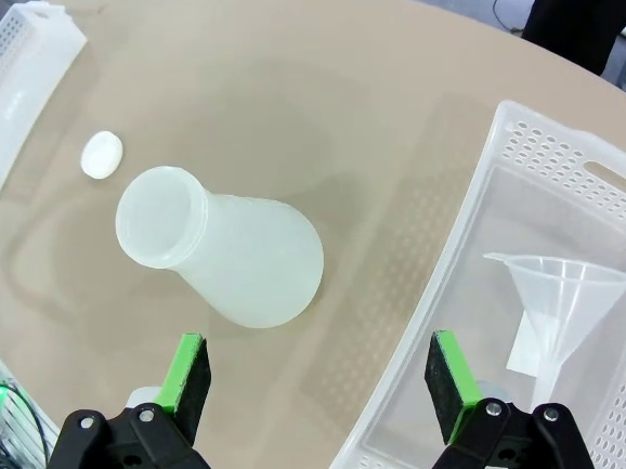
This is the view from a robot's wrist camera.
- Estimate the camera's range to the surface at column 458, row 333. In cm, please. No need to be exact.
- 29 cm.
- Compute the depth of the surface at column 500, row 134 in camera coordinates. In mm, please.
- 252 mm.
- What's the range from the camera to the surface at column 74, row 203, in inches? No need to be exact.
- 15 in.
